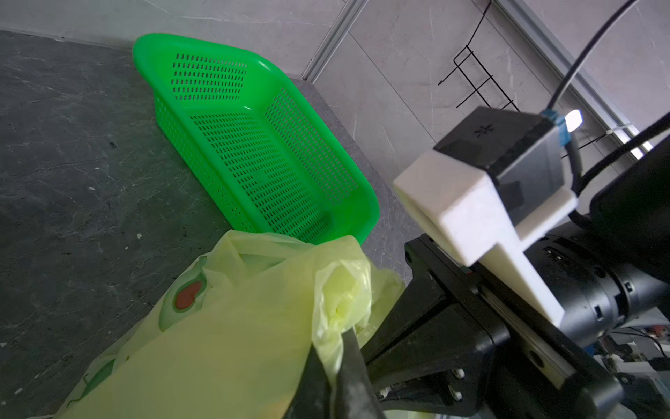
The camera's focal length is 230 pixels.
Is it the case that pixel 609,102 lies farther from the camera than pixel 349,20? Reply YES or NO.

NO

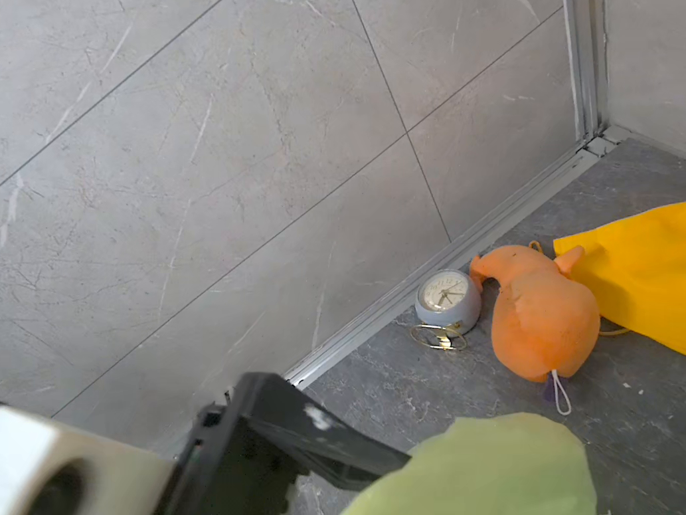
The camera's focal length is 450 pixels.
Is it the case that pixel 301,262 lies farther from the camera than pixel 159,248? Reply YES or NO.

YES

